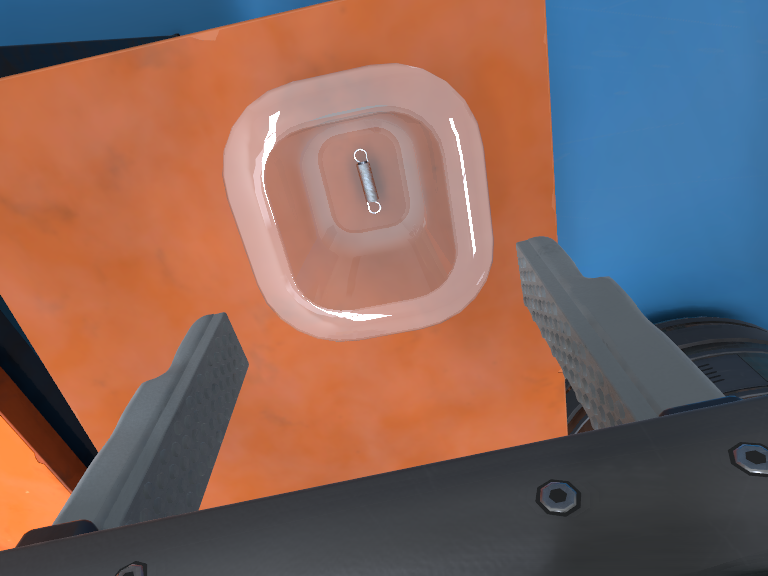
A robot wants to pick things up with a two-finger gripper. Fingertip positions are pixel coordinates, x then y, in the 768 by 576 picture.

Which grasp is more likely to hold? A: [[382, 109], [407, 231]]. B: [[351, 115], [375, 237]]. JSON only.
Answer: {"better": "B", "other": "misses"}

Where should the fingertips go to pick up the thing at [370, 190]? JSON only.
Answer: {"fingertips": [[338, 186], [397, 171]]}

